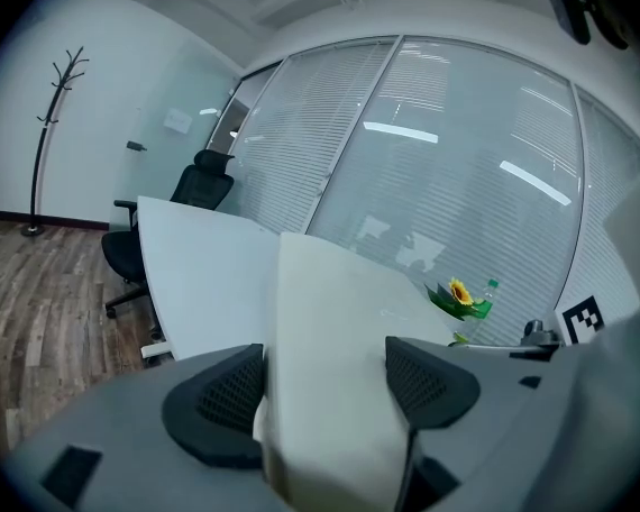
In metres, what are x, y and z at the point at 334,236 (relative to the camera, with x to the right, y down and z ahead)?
(0.061, -0.086, 0.729)

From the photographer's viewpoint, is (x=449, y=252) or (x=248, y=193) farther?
(x=248, y=193)

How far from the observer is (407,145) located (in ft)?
1.89

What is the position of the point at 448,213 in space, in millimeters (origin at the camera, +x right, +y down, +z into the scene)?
(458, -151, 508)

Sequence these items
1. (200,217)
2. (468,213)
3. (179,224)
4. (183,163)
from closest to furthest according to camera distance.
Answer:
(179,224), (468,213), (200,217), (183,163)

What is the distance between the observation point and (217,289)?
251 mm

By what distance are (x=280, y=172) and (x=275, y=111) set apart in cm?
56.4

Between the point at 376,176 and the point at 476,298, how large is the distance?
1.951ft

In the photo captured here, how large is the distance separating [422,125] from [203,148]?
86.28 inches

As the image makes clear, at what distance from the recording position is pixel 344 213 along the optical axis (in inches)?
27.91

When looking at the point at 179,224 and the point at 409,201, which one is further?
the point at 409,201

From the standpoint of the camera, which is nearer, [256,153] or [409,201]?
[409,201]

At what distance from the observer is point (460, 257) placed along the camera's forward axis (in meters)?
0.48

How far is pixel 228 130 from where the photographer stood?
1466 millimetres

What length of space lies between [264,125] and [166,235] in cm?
114.5

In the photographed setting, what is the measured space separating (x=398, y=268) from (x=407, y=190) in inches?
12.02

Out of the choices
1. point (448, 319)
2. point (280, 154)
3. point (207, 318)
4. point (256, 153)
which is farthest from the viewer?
point (256, 153)

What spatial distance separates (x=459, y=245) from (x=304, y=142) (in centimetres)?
89.3

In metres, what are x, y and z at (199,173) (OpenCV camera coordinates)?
(-0.823, -0.561, 0.946)

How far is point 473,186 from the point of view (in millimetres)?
458

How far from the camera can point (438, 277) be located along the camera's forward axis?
0.52m

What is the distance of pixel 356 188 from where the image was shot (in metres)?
0.68

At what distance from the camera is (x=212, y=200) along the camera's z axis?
2.977 ft
